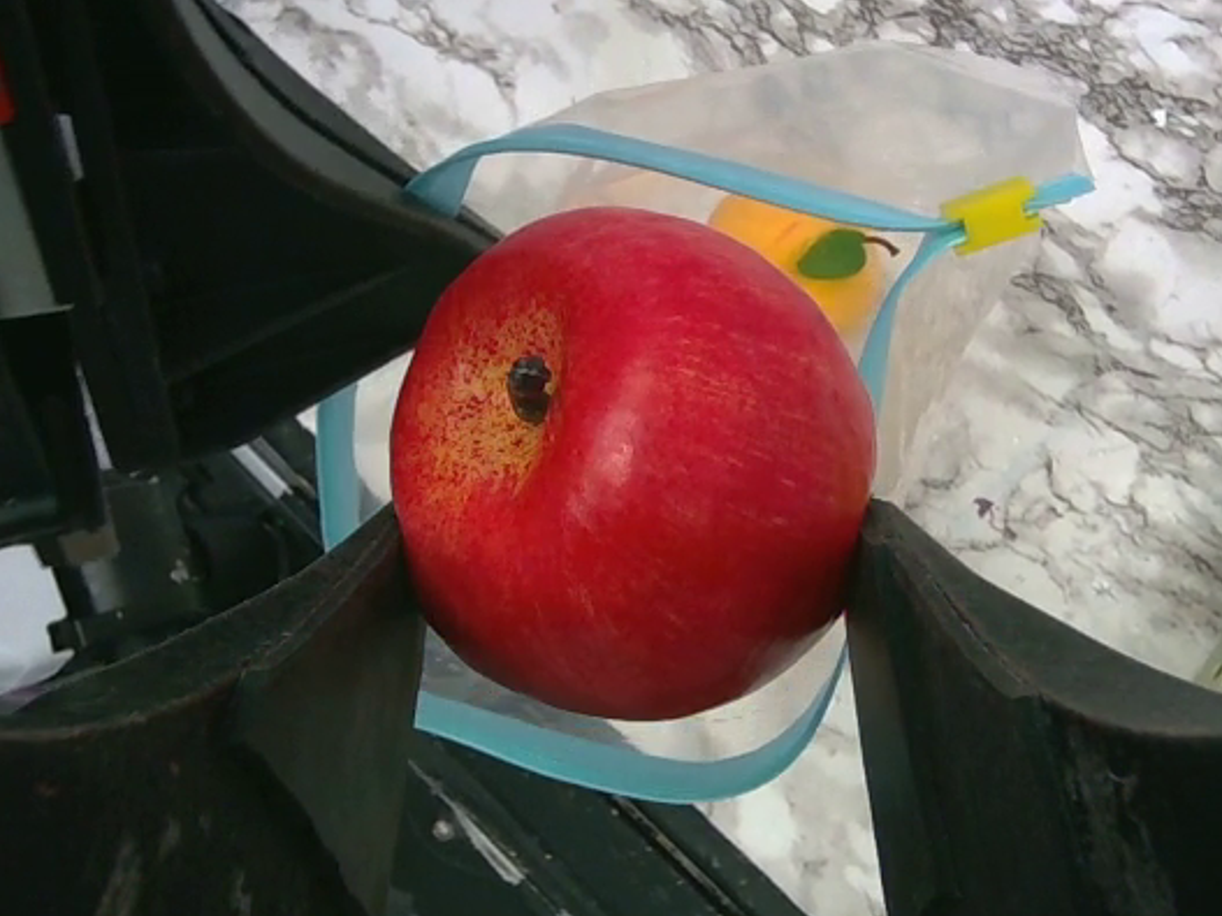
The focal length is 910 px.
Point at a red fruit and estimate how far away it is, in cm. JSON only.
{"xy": [636, 430], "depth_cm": 11.2}
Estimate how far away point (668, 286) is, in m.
0.120
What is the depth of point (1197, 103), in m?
0.412
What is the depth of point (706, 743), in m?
0.459
